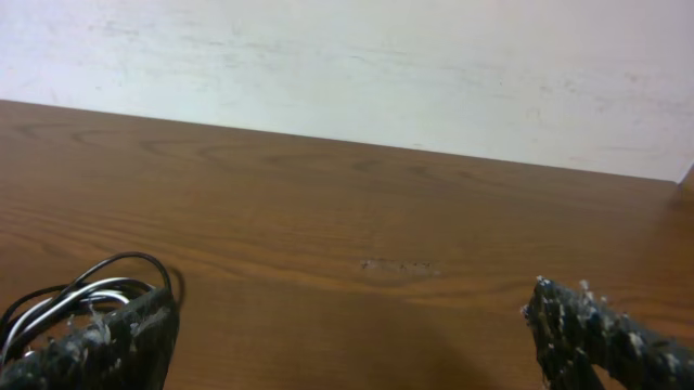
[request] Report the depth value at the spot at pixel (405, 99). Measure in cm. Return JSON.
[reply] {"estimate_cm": 54.4}
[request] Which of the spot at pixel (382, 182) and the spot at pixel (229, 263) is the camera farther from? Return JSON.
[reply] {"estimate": "spot at pixel (382, 182)"}
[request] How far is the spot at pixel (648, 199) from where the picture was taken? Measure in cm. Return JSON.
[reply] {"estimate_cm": 53.2}
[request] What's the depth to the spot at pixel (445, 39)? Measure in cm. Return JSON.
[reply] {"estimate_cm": 50.0}
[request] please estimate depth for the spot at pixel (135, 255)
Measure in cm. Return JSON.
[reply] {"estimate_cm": 31.7}
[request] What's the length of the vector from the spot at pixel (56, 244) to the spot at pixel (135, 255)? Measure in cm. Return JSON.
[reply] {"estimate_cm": 8.7}
